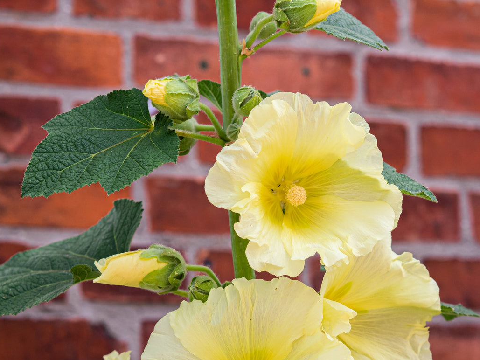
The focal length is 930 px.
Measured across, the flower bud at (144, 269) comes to 0.022m.
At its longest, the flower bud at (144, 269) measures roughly 0.049m.
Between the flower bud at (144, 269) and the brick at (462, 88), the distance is 0.559m.
